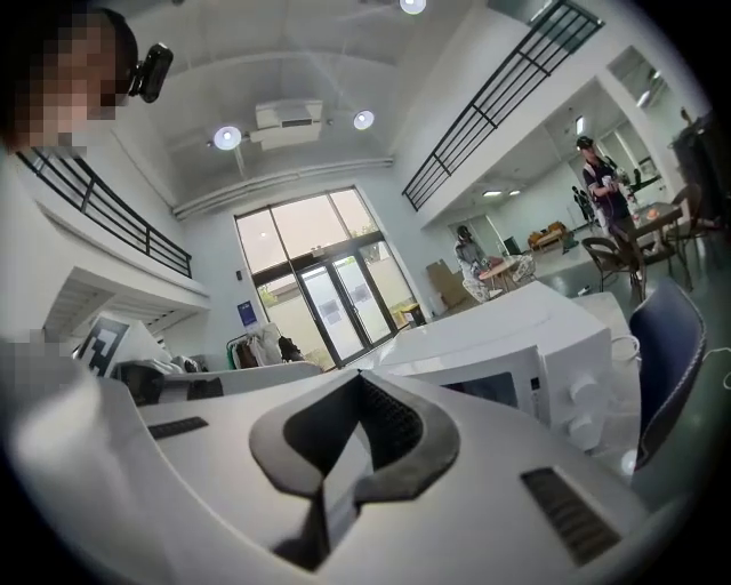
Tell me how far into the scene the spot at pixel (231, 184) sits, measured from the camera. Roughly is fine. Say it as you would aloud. Three hundred six centimetres.
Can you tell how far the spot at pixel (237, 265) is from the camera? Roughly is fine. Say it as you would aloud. Three hundred twenty-two centimetres.
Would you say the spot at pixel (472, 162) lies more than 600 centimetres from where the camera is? No.
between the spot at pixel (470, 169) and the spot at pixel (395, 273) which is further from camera The spot at pixel (395, 273).
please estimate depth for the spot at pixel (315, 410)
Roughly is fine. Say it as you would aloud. Seven centimetres.
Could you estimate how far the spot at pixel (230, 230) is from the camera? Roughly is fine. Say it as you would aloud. Three hundred thirty centimetres.
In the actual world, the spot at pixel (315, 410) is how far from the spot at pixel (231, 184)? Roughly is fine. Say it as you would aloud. Four hundred ninety-seven centimetres.
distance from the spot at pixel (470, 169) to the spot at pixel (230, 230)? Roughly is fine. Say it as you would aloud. Five hundred forty-four centimetres.
